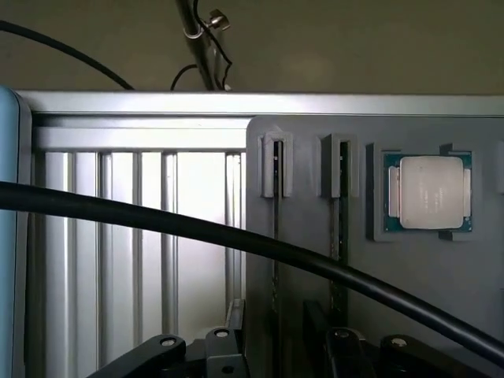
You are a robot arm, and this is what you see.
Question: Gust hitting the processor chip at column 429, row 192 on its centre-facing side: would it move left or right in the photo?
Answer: right

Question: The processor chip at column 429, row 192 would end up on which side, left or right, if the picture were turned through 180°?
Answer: left

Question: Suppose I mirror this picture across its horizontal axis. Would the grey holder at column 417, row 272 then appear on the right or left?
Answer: right

